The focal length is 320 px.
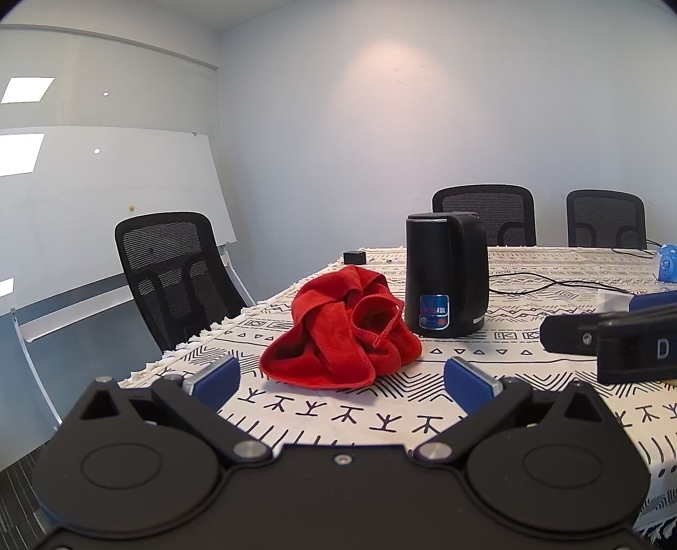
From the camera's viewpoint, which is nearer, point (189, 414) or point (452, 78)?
point (189, 414)

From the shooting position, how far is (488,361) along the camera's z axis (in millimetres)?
354

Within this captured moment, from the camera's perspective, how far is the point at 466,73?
5.212 ft

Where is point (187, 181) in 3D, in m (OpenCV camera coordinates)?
(-1.046, -0.681, 1.849)

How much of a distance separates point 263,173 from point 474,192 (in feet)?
5.20

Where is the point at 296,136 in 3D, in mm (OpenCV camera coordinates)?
(-343, -1048, 2074)

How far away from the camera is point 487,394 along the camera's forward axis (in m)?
0.10

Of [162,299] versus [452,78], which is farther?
[452,78]

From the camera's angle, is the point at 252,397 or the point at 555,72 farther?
the point at 555,72

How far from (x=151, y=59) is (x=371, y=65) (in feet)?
5.24

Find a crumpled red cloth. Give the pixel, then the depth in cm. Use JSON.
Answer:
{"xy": [343, 336], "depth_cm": 35.0}

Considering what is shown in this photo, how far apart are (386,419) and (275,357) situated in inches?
5.74

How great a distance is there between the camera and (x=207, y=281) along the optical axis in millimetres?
1029

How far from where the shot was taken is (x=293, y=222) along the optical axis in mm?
2235

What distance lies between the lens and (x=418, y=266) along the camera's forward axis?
0.44 meters

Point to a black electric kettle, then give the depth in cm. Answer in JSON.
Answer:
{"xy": [447, 274], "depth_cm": 41.8}

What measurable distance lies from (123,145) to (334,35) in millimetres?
1622

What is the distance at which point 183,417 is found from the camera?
0.221 ft

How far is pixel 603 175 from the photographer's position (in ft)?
4.62
